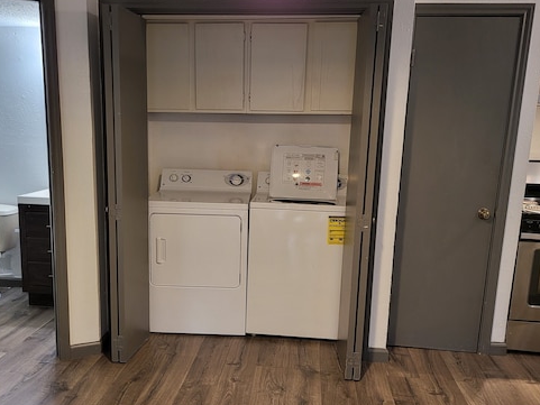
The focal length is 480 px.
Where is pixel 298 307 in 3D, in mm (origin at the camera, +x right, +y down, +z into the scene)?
(184, 703, 3212)

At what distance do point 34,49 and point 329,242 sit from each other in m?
2.68

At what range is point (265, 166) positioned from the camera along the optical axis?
11.8ft

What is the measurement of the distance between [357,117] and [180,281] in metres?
1.55

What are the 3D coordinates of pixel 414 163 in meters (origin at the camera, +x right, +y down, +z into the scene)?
(0.88, -0.24, 3.04)

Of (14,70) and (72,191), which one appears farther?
(14,70)

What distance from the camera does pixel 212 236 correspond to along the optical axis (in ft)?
10.3

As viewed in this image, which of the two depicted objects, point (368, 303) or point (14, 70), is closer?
point (368, 303)

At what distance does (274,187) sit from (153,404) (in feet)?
5.25

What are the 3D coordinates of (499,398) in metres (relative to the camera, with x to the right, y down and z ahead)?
(1.23, 1.06, 2.66)

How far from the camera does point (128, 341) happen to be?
9.31ft

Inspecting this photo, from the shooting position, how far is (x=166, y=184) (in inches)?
138

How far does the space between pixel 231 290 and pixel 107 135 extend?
4.26 feet

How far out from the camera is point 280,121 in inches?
140

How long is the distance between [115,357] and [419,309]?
6.39 feet

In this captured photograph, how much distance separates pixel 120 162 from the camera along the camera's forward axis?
265 centimetres

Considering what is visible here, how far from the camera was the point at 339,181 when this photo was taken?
346cm

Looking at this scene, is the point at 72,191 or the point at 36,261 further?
the point at 36,261

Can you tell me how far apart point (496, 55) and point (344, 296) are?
5.47 ft

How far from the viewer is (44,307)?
363cm

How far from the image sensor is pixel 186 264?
3183mm
